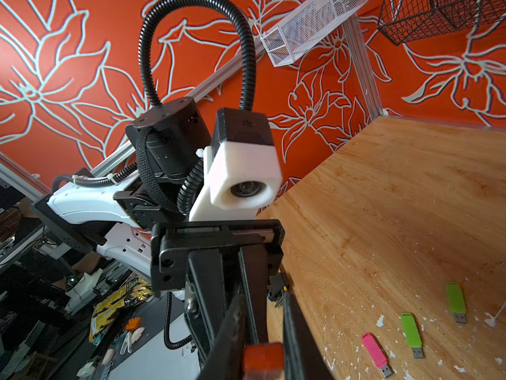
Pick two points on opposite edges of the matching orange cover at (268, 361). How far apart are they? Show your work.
Real size: about 1.2 cm
Opposite edges: (242, 361), (283, 361)
Apparent size = 283 - 242 = 41 px
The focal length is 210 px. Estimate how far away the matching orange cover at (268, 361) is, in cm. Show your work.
Depth = focal length * real size / apparent size = 210 * 1.2 / 41 = 6.1 cm
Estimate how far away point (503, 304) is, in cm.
29.7
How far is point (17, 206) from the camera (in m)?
0.69
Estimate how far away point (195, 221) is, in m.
0.16
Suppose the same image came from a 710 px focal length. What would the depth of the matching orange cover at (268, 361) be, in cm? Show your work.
Depth = focal length * real size / apparent size = 710 * 1.2 / 41 = 20.8 cm
